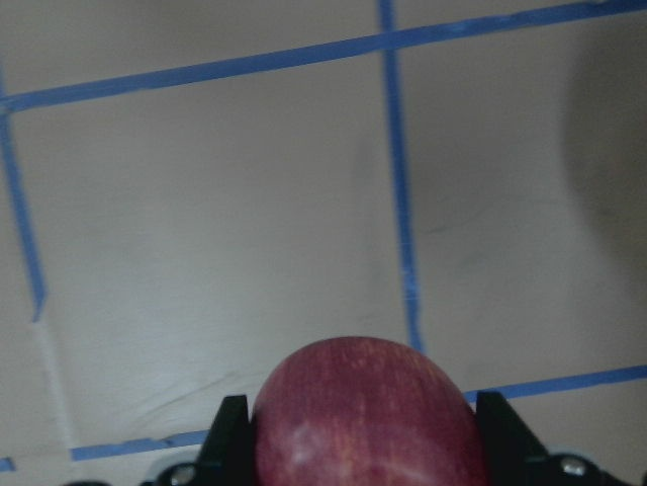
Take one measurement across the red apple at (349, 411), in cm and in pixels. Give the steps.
Physical size ≈ 7.0 cm
Endpoints: (254, 411), (471, 411)
Size in pixels = 471 − 254 = 217 px
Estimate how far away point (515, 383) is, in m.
0.321
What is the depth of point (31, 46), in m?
0.284
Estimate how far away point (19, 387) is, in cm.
32.1
